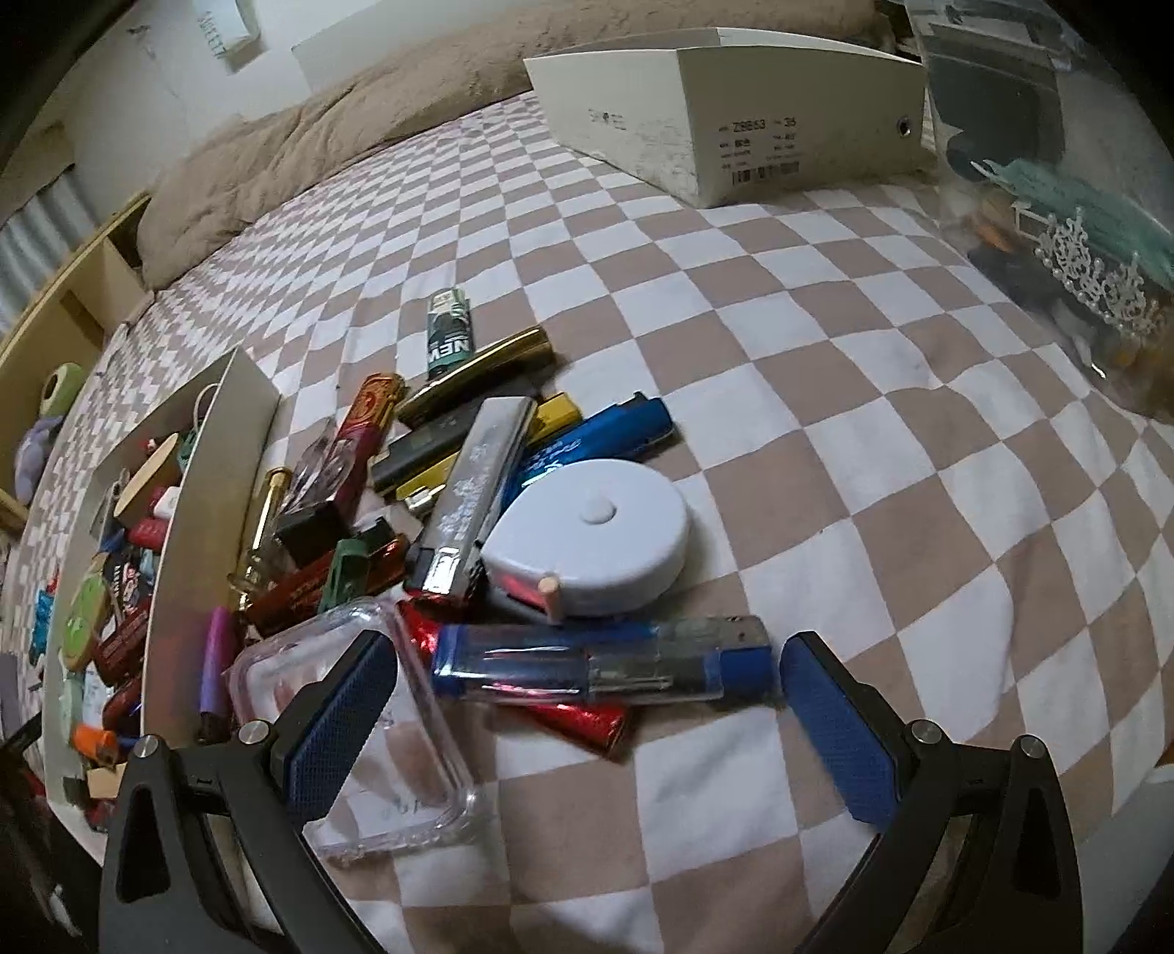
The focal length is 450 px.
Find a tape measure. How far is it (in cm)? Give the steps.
Location: (594, 543)
Edge pixels: (481, 551), (692, 530)
Size in the image = √((692 - 481)² + (551 - 530)²) = 212 px
Physical size ≈ 5.7 cm
Depth = focal length · physical size / size in the image = 450 · 5.7 / 212 = 12.1 cm
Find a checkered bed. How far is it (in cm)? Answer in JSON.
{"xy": [843, 456], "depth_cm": 13.3}
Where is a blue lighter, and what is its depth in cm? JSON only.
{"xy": [602, 664], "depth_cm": 10.4}
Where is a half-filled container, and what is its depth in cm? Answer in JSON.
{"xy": [213, 470], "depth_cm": 17.4}
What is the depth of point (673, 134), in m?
0.208
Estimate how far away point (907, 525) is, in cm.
11.3
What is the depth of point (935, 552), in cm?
10.5
